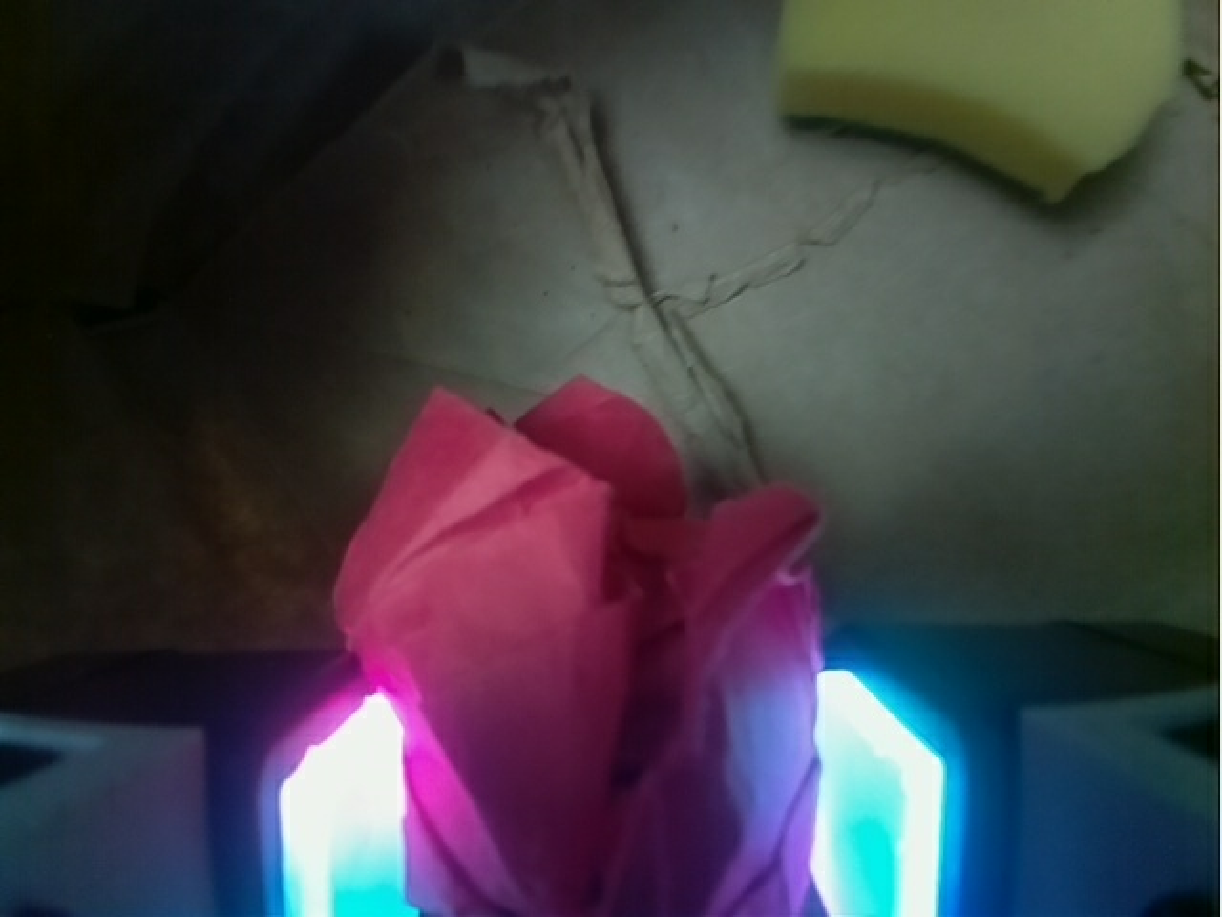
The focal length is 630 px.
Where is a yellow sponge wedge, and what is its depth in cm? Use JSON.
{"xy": [1041, 86], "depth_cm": 9.0}
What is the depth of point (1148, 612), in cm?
11.8
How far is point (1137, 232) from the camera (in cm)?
10.9
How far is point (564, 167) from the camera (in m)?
0.13
